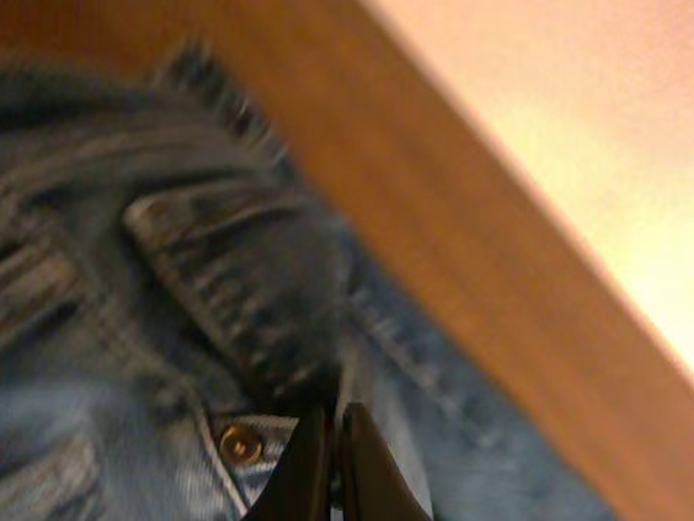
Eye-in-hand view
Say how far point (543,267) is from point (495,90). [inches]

4.8 in

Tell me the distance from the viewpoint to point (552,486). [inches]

11.2 in

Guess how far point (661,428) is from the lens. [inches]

13.0 in

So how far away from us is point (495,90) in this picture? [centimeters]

30.3 cm

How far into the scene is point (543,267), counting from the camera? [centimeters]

32.2 cm

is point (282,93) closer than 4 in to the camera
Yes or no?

no

